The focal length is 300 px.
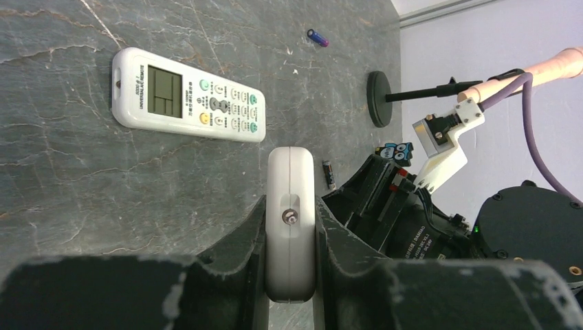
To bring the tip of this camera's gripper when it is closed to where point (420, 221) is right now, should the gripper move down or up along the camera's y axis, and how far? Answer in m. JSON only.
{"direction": "down", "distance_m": 0.026}

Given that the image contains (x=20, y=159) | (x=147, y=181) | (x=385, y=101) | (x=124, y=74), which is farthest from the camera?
(x=385, y=101)

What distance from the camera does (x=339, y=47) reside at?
0.478m

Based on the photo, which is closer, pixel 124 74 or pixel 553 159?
pixel 124 74

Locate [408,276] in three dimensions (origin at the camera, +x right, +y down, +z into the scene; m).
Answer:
(0.013, 0.013, 0.035)

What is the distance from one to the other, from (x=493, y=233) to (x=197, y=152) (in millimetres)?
209

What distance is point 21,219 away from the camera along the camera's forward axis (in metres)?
0.148

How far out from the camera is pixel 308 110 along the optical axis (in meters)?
0.386

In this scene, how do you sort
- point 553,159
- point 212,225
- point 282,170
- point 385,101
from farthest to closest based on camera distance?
point 553,159 → point 385,101 → point 212,225 → point 282,170

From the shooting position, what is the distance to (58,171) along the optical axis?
0.530 ft

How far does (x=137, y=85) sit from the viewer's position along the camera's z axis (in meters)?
0.179

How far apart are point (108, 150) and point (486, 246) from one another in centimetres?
22.7

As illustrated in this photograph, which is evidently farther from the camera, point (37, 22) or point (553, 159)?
point (553, 159)

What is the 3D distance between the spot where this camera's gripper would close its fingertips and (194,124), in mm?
106

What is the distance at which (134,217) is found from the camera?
19.5 centimetres

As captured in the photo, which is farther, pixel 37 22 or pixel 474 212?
pixel 474 212

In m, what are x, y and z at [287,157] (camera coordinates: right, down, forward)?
(-0.003, -0.003, 0.103)

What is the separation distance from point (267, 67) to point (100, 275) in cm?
30.8

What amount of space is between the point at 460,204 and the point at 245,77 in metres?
0.669

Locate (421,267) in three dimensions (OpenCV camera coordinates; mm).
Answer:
(15, 12, 35)

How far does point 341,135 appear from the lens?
467 millimetres

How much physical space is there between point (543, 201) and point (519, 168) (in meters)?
0.646

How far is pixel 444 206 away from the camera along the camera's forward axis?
0.758 m

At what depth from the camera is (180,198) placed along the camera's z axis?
224 millimetres

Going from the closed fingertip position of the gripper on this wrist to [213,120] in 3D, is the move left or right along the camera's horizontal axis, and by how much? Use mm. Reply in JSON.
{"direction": "left", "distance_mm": 61}

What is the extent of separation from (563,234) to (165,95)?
24.2 centimetres

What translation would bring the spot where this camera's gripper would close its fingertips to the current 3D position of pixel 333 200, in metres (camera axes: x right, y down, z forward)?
(0.035, 0.011, 0.106)
